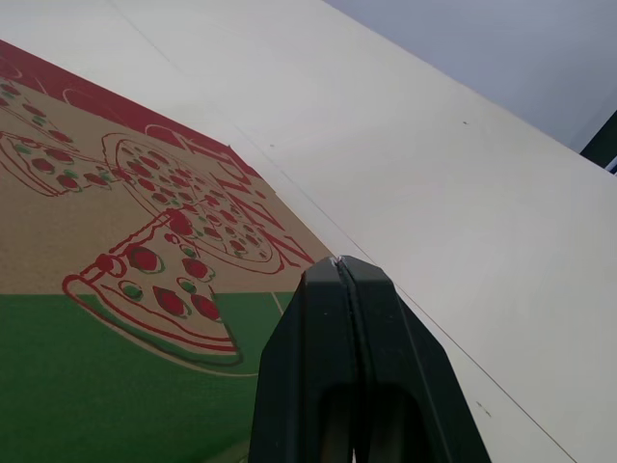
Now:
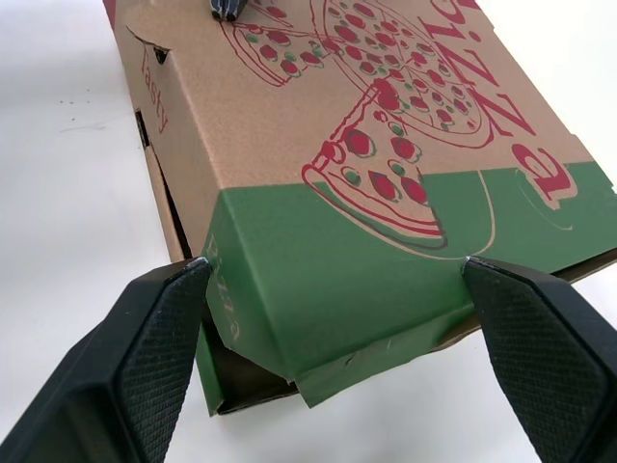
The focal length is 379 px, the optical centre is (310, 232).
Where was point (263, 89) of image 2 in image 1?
moved
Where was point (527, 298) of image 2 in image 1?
on the gripper
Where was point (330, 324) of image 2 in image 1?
out of view
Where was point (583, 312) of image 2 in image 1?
on the gripper
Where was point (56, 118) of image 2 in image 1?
out of view
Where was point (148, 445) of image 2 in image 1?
on the gripper
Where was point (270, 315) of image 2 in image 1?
out of view
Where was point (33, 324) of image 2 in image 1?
out of view
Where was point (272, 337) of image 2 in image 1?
out of view
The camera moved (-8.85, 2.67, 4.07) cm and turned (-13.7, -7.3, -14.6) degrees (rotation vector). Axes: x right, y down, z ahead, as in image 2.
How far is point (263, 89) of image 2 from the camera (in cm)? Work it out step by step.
Same point in image 1: it moved, so can't triangulate
Depth ~ 11.6 cm
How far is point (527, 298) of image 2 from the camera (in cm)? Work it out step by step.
Same point in image 1: it moves with the camera, so can't triangulate
Depth ~ 7.4 cm
